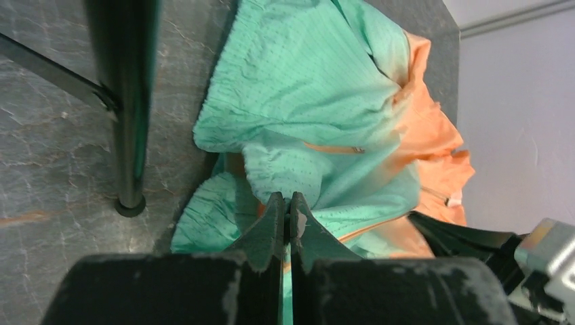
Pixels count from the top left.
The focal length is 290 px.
<question>Pixel 240,117 closer than pixel 159,131?</question>
<answer>nope</answer>
<question>Pixel 385,32 closer than pixel 452,122?</question>
<answer>yep</answer>
<question>Pixel 447,97 closer than pixel 68,35?</question>
<answer>nope</answer>
